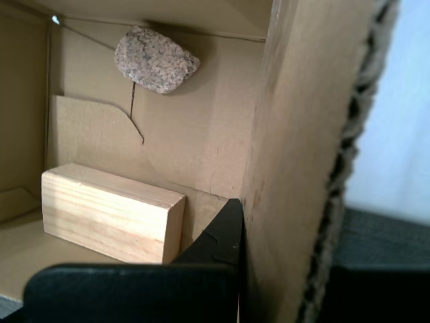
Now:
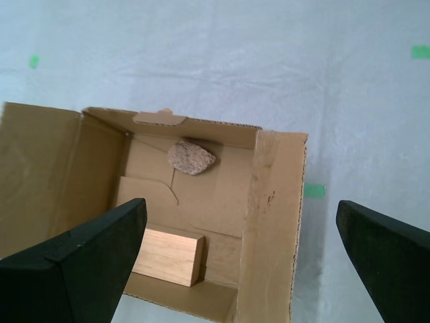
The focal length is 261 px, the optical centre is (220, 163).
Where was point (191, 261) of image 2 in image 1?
[159, 241]
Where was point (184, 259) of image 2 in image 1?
[149, 237]
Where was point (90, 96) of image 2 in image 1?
out of view
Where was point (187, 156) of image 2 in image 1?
[147, 58]
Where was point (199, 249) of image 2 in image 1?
[175, 218]
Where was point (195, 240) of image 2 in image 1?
[165, 210]
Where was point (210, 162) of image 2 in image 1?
[189, 70]
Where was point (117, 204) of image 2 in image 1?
[55, 142]
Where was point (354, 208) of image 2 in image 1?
on the gripper
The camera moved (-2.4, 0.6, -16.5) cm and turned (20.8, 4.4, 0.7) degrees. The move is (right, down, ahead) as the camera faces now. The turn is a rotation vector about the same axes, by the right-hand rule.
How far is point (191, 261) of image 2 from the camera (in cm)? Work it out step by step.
Same point in image 1: (159, 241)
Lens distortion: small
Without the rotation = (159, 241) rotated by (-20.8, -4.4, -0.7) degrees = (124, 368)
Disparity in y = 368 - 261 = 107 px
Pixels from centre = 368 - 163 = 205 px
Depth = (focal length * move down - pixels from centre * move ahead) / disparity = (261 * 0.6 - 205 * (-16.5)) / 107 = (156.6 - (-3382.5)) / 107 = 3539.1 / 107 = 33.1 cm
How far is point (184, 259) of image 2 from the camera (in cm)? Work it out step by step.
Same point in image 1: (149, 237)
Lens distortion: small
Without the rotation = (149, 237) rotated by (-20.8, -4.4, -0.7) degrees = (112, 363)
Disparity in y = 363 - 259 = 104 px
Pixels from centre = 363 - 163 = 200 px
Depth = (focal length * move down - pixels from centre * move ahead) / disparity = (261 * 0.6 - 200 * (-16.5)) / 104 = (156.6 - (-3300)) / 104 = 3456.6 / 104 = 33.2 cm
